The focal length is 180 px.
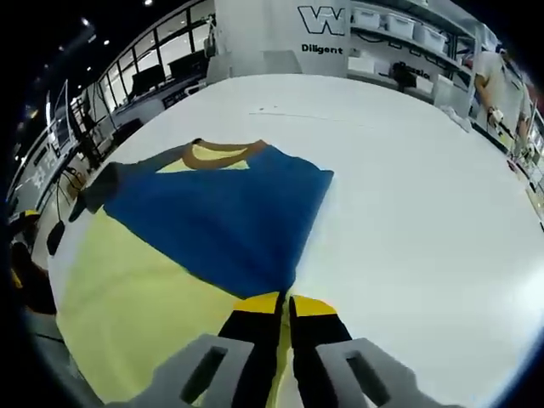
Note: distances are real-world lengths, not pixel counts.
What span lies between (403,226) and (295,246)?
113mm

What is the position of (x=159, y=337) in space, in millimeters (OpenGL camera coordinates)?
(-101, -104, -94)

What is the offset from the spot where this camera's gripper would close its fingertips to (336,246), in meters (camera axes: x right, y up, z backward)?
(0.035, 0.026, -0.017)

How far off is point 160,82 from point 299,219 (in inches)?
121.47

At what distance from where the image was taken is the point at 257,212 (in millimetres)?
157

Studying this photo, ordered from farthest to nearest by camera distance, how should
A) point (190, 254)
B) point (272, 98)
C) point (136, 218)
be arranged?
point (272, 98) > point (136, 218) > point (190, 254)

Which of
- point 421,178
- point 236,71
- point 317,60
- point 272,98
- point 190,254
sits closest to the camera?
point 190,254

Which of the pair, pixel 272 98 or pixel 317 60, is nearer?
pixel 272 98

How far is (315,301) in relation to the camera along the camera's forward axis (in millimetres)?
93

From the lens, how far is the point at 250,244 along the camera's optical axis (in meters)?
0.137

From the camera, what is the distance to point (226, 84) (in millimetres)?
649

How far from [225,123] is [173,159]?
133mm

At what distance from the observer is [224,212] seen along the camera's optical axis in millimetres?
159

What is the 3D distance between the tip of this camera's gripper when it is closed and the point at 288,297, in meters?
0.012

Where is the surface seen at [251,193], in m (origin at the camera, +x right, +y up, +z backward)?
(-0.029, 0.019, -0.174)

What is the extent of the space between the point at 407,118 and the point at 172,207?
1.769ft

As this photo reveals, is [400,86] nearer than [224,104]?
No

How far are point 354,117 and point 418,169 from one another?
0.578ft

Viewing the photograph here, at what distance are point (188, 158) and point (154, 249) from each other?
15.2cm

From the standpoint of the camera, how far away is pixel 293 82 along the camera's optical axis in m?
0.552

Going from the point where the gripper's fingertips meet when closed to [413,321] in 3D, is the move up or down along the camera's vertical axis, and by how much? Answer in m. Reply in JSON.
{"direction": "down", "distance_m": 0.033}

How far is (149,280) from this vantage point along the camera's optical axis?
12.6 centimetres

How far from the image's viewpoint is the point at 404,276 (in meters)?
0.120

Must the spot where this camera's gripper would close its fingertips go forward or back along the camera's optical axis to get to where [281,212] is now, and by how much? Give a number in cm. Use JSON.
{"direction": "forward", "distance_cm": 2.7}

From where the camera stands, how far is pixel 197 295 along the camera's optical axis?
12.1 centimetres

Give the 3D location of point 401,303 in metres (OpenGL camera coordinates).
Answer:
(0.097, -0.074, -0.106)

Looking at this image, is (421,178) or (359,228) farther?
(421,178)
